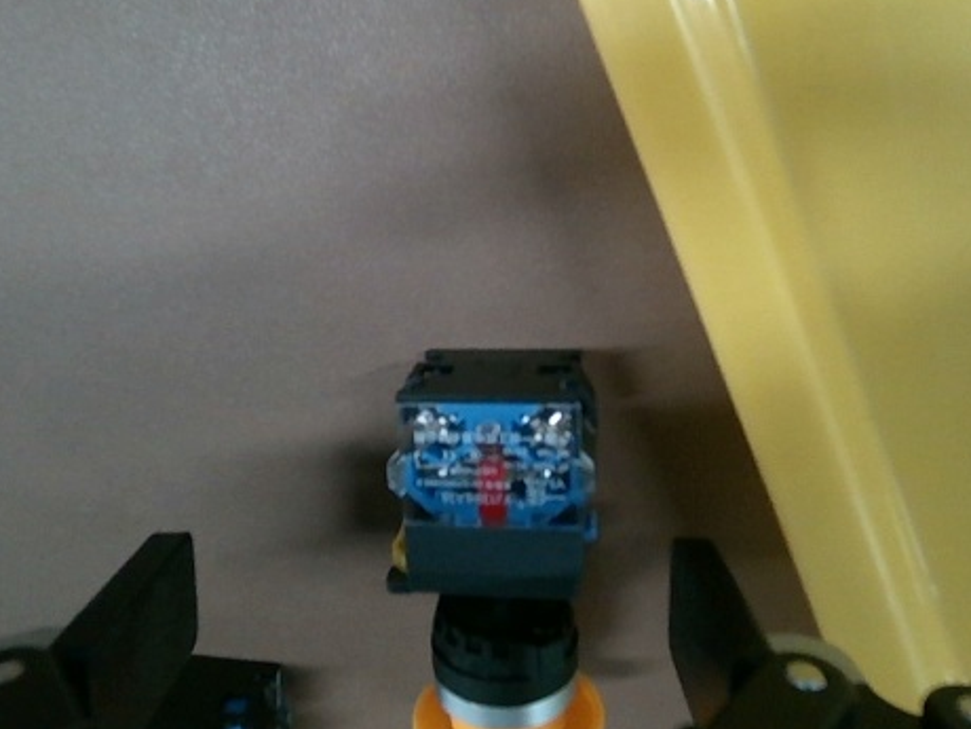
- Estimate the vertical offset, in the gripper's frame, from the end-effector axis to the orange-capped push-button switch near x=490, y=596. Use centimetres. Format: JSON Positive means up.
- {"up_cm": -0.3}
